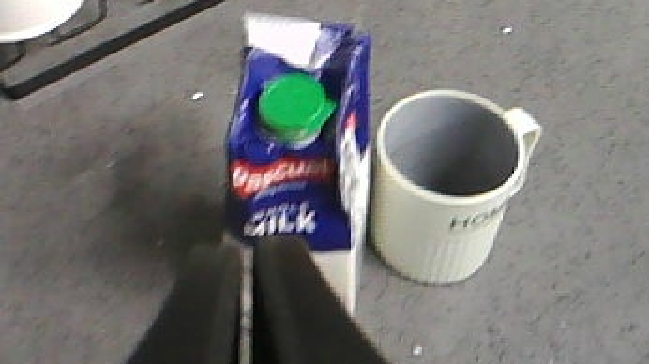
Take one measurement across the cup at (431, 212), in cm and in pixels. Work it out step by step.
Real span: about 11.9 cm
Edges: (409, 276), (472, 95)
Span in pixels = sqrt((472 - 409)^2 + (276 - 95)^2) = 192 px
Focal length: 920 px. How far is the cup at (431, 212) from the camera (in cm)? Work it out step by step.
Distance = focal length * real span / span in pixels = 920 * 11.9 / 192 = 57.0 cm
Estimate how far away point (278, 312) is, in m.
0.094
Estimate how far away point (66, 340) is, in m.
0.556
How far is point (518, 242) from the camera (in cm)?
59.4
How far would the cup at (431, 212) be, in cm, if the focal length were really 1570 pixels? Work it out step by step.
Distance = focal length * real span / span in pixels = 1570 * 11.9 / 192 = 97.3 cm
